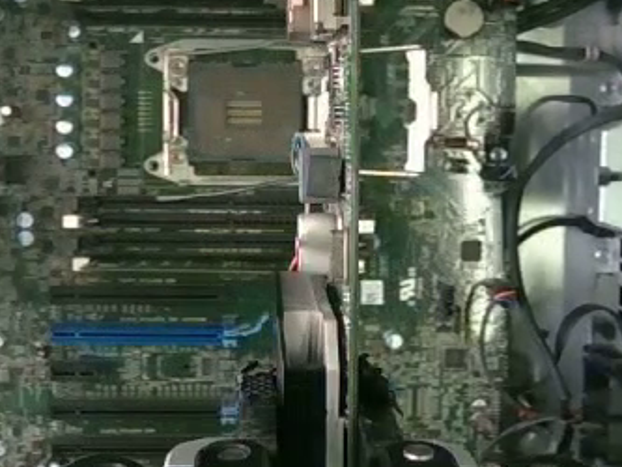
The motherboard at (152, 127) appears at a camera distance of 377 millimetres.
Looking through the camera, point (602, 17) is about 408 millimetres away.
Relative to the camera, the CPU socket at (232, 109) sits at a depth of 378 millimetres.
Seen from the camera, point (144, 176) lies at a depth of 380 millimetres.
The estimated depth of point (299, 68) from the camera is 376 millimetres.
